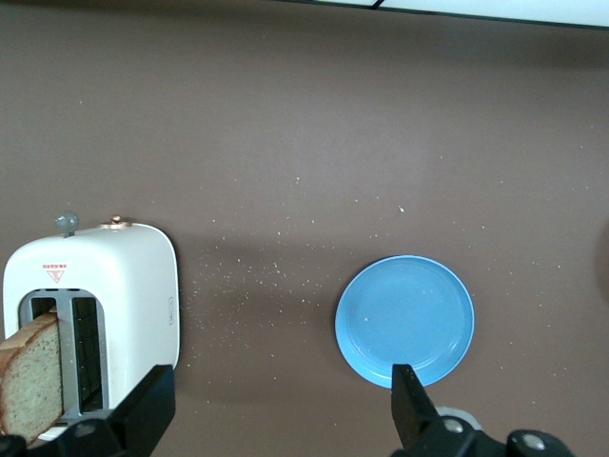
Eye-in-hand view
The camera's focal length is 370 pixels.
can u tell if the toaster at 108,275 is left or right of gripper left
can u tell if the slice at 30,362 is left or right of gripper left
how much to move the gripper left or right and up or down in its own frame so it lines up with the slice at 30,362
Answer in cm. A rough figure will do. left: 25, then down: 8
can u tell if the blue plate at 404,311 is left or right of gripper right
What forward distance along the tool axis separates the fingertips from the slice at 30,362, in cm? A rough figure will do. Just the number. 17
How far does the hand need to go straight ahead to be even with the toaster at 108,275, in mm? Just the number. 209
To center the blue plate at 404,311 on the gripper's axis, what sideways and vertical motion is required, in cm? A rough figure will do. right: 15, then down: 9
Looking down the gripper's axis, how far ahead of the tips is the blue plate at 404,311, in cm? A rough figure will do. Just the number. 37
